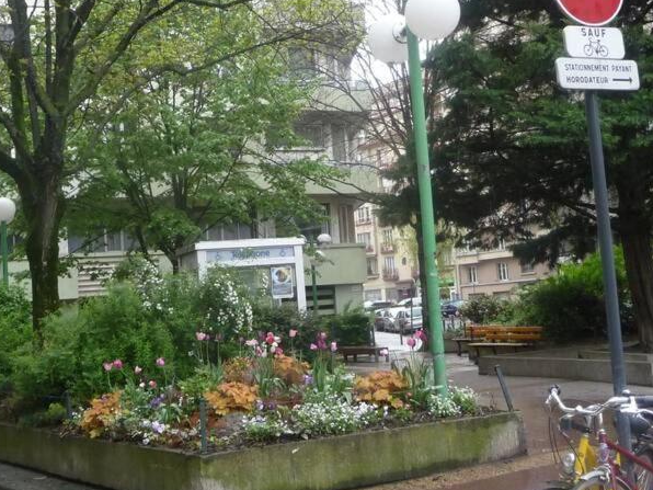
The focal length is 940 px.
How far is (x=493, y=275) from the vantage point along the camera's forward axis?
261 ft

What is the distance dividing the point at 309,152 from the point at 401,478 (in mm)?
19757

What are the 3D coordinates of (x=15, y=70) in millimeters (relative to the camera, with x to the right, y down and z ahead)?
(-4283, -2403, 12985)

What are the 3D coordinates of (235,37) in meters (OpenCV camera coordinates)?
(-1.60, -3.63, 16.52)

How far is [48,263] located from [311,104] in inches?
585

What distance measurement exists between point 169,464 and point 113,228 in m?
17.0

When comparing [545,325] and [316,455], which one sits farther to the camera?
[545,325]

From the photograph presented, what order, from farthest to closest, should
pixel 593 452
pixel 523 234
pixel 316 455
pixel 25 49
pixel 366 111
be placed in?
pixel 366 111, pixel 523 234, pixel 25 49, pixel 316 455, pixel 593 452

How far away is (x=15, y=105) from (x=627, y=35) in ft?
31.8

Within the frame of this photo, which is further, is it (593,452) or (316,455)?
(316,455)

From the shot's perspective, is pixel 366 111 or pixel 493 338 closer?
pixel 493 338

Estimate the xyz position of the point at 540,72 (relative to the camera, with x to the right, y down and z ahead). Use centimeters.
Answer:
(361, -290, 1592)

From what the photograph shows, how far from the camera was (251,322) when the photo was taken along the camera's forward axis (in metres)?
11.9

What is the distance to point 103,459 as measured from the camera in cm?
881

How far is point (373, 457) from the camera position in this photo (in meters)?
8.29

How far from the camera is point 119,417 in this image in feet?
28.4

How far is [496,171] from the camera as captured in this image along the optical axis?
17.4m

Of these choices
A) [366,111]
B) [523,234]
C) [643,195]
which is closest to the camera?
[643,195]

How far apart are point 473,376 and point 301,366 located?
11.0 meters

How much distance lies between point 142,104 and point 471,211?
6596mm

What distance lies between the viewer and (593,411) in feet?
15.4

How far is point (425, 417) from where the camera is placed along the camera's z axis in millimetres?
8911

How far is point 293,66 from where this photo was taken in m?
24.4
